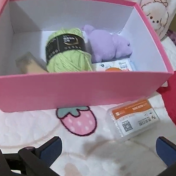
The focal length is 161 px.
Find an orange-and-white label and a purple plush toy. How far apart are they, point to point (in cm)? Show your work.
Orange-and-white label: at (132, 117), depth ≈ 26.8 cm
Purple plush toy: at (108, 45), depth ≈ 32.4 cm
Offset across the image ≈ 14.9 cm
Depth offset = 32.4 − 26.8 = 5.6 cm
Distance = √(offset across the image² + depth offset²) = √(14.9² + 5.6²) = 15.9 cm
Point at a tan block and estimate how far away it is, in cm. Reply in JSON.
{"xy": [28, 65], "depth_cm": 25.1}
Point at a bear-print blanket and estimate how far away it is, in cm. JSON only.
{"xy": [84, 158], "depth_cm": 23.9}
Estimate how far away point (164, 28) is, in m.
0.410
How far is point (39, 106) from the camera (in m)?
0.244
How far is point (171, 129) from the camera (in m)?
0.312
